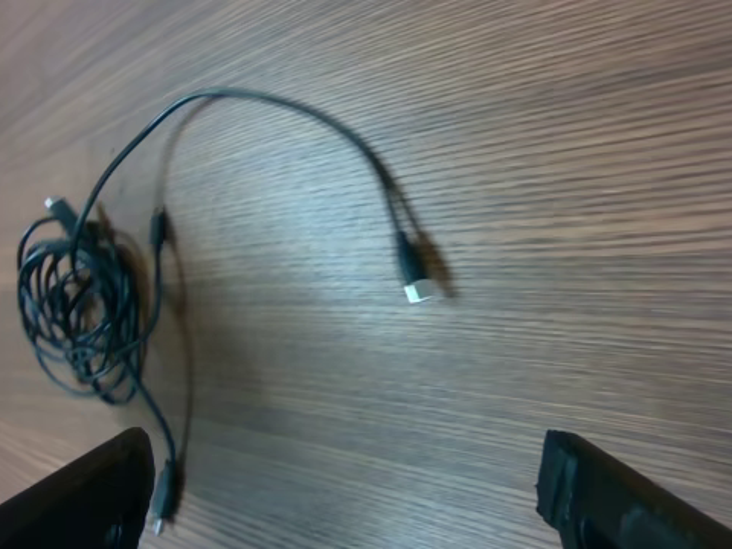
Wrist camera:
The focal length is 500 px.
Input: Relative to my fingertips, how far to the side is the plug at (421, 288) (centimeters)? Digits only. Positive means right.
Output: 2.6
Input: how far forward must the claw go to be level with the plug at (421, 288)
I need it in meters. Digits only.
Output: 0.103
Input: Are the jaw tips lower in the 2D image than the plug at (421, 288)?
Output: yes
